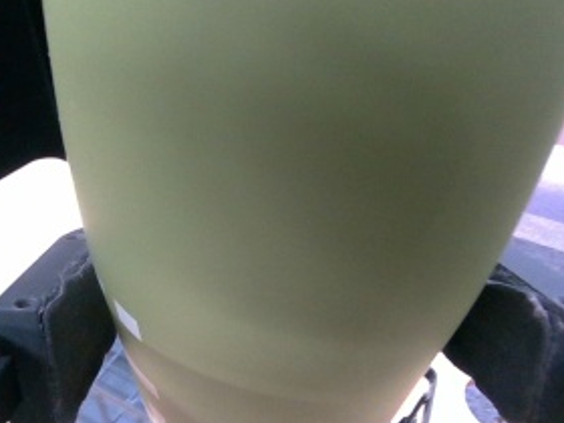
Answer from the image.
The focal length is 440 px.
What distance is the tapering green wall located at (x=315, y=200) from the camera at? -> The camera is 46 millimetres from the tapering green wall located at (x=315, y=200).
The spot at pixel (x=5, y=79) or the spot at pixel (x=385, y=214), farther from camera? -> It would be the spot at pixel (x=5, y=79).
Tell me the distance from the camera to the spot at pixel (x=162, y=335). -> Roughly 63 millimetres.
